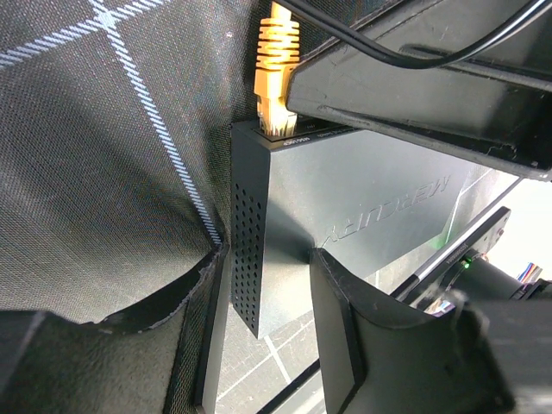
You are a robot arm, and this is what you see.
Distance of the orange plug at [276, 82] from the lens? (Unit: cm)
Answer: It's 10.5 cm away.
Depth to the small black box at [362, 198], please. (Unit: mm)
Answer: About 148 mm from the camera.
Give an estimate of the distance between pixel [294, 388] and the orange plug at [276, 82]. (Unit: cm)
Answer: My estimate is 27.8 cm.
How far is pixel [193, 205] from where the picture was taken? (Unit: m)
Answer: The camera is 0.128 m from pixel [193, 205].
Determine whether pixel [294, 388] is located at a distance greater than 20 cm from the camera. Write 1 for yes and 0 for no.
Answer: 1
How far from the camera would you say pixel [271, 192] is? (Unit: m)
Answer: Estimated at 0.113 m.
